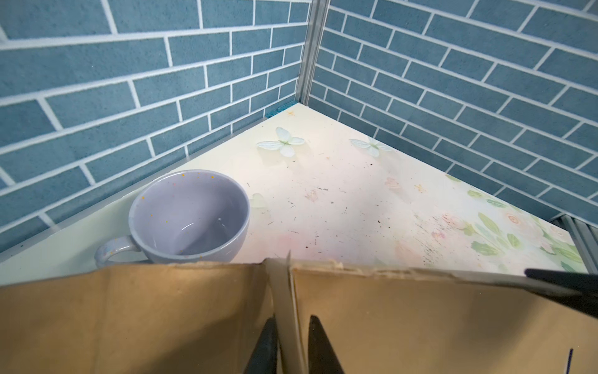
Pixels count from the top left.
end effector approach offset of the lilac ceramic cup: 18.4 centimeters
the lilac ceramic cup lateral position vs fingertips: left 13.8 centimeters
